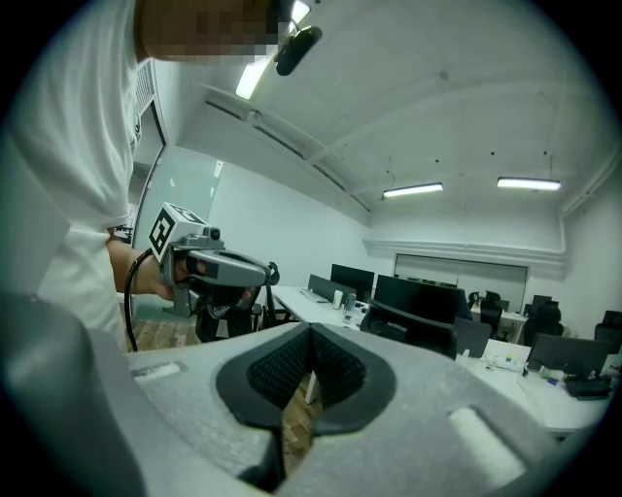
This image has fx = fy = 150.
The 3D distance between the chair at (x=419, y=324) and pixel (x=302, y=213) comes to 3.0 metres.
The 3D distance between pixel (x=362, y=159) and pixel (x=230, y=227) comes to 3.0 metres.
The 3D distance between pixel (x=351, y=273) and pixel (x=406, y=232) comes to 3.0 metres.
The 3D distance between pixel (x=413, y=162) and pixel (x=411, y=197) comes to 1.5 metres.
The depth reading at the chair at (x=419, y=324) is 0.3 metres.
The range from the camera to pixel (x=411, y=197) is 3.6 metres.
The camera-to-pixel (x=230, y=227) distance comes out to 2.2 metres.
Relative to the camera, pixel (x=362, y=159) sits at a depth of 2.9 metres.
